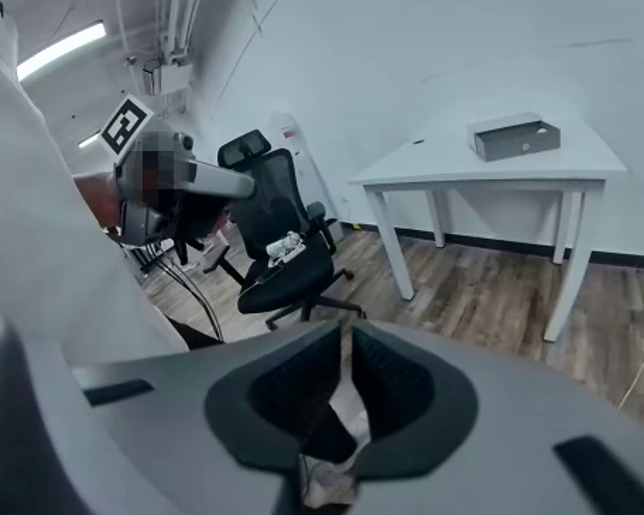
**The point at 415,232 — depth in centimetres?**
146.8

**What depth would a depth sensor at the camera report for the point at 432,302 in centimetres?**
105.6

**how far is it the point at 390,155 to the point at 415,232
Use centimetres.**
73.4

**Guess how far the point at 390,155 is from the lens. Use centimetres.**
91.1

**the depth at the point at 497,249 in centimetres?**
104.9

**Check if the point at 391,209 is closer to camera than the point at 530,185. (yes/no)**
no

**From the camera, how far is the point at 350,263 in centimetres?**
164.8

